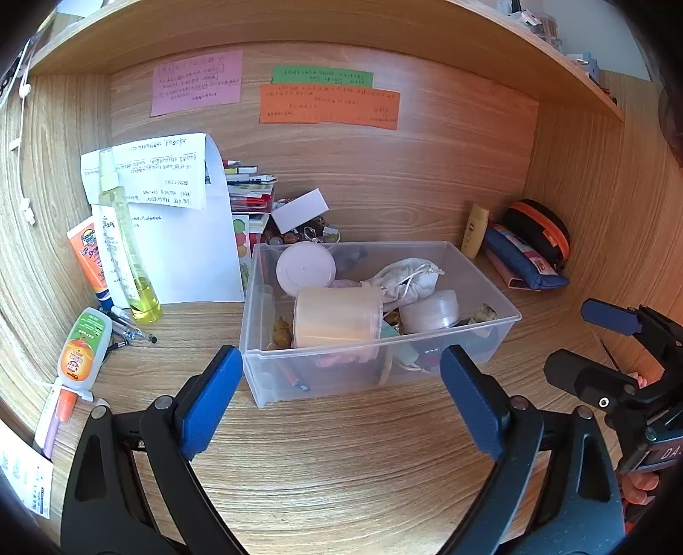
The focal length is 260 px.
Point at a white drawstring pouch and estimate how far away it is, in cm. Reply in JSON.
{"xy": [409, 280], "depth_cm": 27.2}
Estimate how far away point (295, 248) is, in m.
0.269
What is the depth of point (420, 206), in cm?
44.3
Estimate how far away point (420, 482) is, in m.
0.152
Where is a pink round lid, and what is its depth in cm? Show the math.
Location: (304, 264)
Edge pixels: (276, 276), (332, 257)
Span in pixels = sqrt((332 - 276)^2 + (276 - 257)^2) = 59 px
Physical span: about 6.0 cm
Distance = focal length * physical span / span in pixels = 260 * 6.0 / 59 = 26.4 cm
